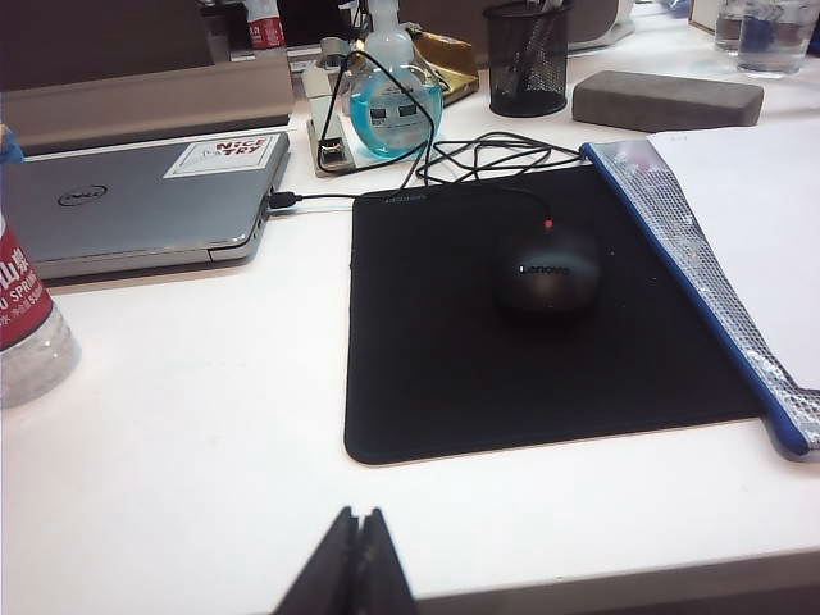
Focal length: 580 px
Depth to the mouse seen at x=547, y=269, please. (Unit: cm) Roughly 31.9 cm.
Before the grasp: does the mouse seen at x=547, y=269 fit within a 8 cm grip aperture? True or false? true
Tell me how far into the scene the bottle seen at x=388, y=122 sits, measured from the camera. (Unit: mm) About 530 mm.
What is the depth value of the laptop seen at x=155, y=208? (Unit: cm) Its depth is about 46.1 cm.
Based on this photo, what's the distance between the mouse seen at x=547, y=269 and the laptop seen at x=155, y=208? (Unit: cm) About 31.7 cm apart.
